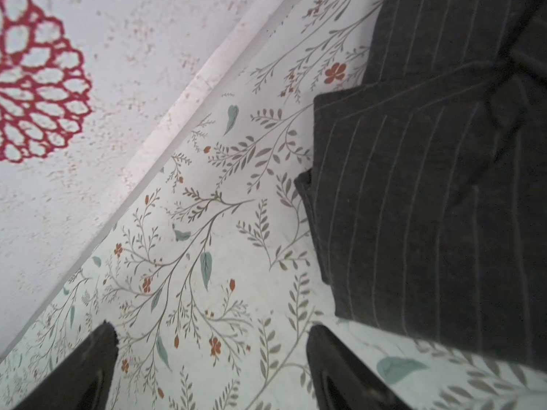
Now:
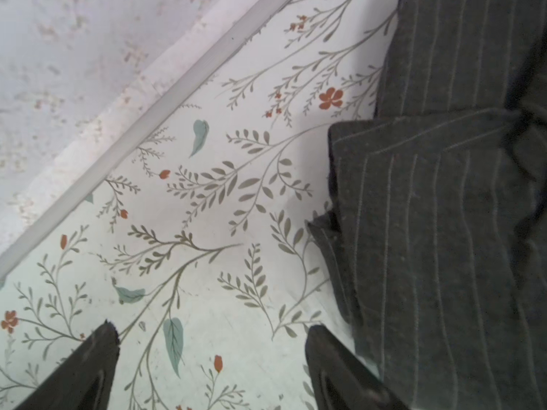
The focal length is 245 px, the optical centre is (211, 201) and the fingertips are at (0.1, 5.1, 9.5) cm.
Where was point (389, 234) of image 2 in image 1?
[342, 182]
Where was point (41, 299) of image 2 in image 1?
[134, 236]
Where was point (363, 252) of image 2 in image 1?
[320, 197]
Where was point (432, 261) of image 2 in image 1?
[379, 204]
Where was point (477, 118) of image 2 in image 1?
[459, 74]
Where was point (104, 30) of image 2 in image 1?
[166, 49]
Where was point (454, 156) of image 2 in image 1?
[425, 113]
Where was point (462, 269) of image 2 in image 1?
[403, 210]
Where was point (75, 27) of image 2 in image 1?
[147, 52]
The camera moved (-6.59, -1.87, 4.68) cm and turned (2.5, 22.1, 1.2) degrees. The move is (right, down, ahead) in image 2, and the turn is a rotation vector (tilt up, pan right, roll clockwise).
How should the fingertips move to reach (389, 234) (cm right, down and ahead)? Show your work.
Same point in image 1: (342, 182)
Lens distortion: small
Corrected for the turn = (342, 182) rotated by (-2.5, -22.1, -1.2) degrees = (236, 193)
Shift in x = 236 − 389 = -153 px
Pixels from centre = 236 − 211 = 25 px
Depth = (focal length × move right − pixels from centre × move ahead) ÷ shift = (245 × (-6.59) − 25 × 4.68) ÷ (-153) = (-1614.55 − 117) ÷ (-153) = -1731.55 ÷ (-153) = 11.3 cm
Right of the camera = (x − centre x) × depth ÷ focal length = (389 − 211) × 11.3 ÷ 245 = 8.2 cm
Down from the camera = (y − centre y) × depth ÷ focal length = (234 − 201) × 11.3 ÷ 245 = 1.5 cm
Offset = (right, down, depth) − fingertips = (8.2, 1.5, 11.3) − (0.1, 5.1, 9.5) = (8.1, -3.6, 1.8) cm
Between the fingers? no
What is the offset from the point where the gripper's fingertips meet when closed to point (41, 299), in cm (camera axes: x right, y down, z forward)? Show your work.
Same point in image 1: (134, 236)
Lens distortion: small, but non-square pixels can throw off triangulation
Depth by eye ≈ 20.6 cm
Right of the camera ≈ -14.3 cm
Down from the camera ≈ 7.7 cm
Offset = (right, down, depth) − fingertips = (-14.3, 7.7, 20.6) − (0.1, 5.1, 9.5) = (-14.4, 2.6, 11.1) cm
Between the fingers? no
